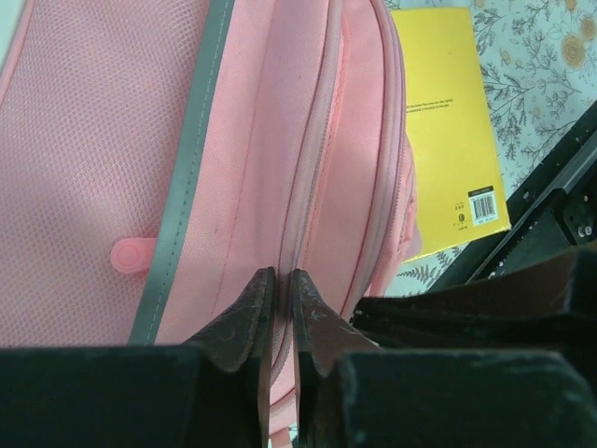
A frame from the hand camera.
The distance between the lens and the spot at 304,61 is 6.2 in.
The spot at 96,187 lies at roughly 6.5 in from the camera.
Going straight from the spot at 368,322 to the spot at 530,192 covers 13.2 in.
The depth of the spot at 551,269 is 5.0 in.
